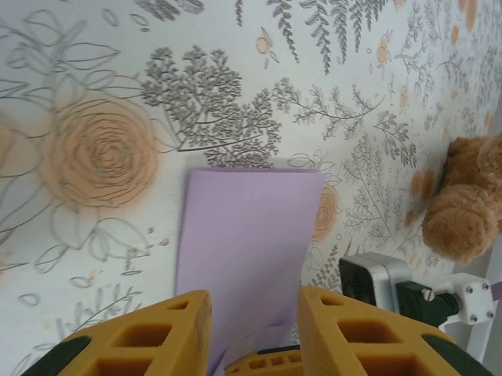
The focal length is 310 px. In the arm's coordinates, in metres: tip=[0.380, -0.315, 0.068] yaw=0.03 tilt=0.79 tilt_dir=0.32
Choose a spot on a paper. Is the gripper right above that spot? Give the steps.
Paper: at (249, 219)
Spot straight below the gripper: (162, 248)
Offset right in the image ≈ 0.050 m
Offset up in the image ≈ 0.000 m
Image right, in the arm's axes = (cos(yaw), sin(yaw)) = (cos(0.03), sin(0.03)) = (1.000, 0.030)
Image up, in the arm's axes = (-sin(yaw), cos(yaw)) = (-0.030, 1.000)
Move = offset right × image right + offset up × image up = 0.050 × (1.000, 0.030) + 0.000 × (-0.030, 1.000) = (0.050, 0.002) m
Target = tip + move = (0.380, -0.315) + (0.050, 0.002) = (0.430, -0.313) m
Length of the move = √(0.050² + 0.002²) = 0.050 m
Lined up (within 0.02 m)? 0.050 ≥ 0.02, so no
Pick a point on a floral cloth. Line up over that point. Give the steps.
Floral cloth: at (126, 93)
Spot straight below the gripper: (162, 248)
Offset right in the image ≈ -0.009 m
Offset up in the image ≈ 0.064 m
Image right, in the arm's axes = (cos(yaw), sin(yaw)) = (cos(0.03), sin(0.03)) = (1.000, 0.030)
Image up, in the arm's axes = (-sin(yaw), cos(yaw)) = (-0.030, 1.000)
Move = offset right × image right + offset up × image up = -0.009 × (1.000, 0.030) + 0.064 × (-0.030, 1.000) = (-0.011, 0.064) m
Target = tip + move = (0.380, -0.315) + (-0.011, 0.064) = (0.369, -0.251) m
Length of the move = √((-0.011)² + 0.064²) = 0.065 m
Already lined up (within 0.02 m)? 0.065 ≥ 0.02, so no
